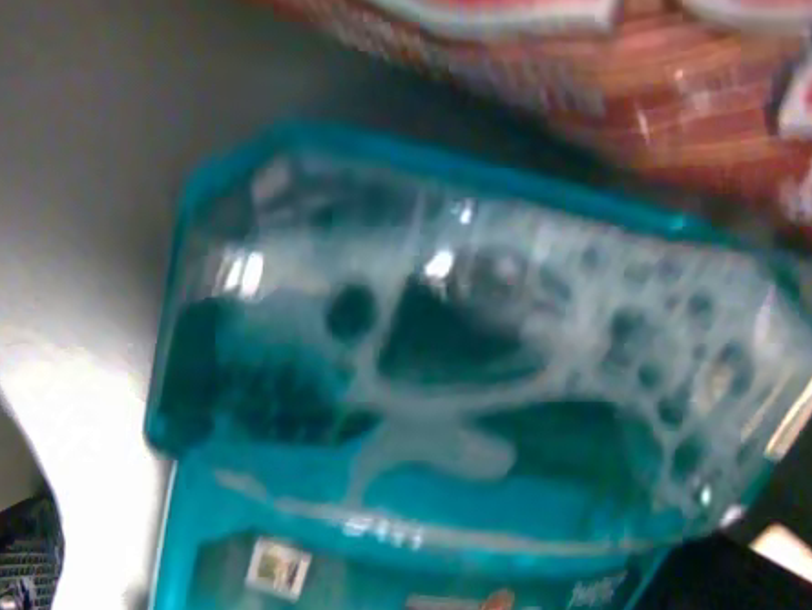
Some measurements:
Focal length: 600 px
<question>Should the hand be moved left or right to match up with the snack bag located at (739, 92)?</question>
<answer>Right.</answer>
